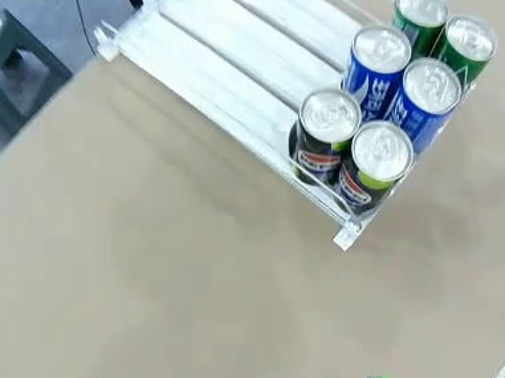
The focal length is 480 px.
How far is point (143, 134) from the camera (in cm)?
52.3
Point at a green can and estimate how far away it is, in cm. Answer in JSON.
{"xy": [422, 11], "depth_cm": 38.0}
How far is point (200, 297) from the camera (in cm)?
48.4
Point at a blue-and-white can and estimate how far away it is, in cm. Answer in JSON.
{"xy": [381, 52], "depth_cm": 37.3}
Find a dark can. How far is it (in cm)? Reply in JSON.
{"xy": [381, 158], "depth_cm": 37.3}
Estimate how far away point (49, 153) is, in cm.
52.8
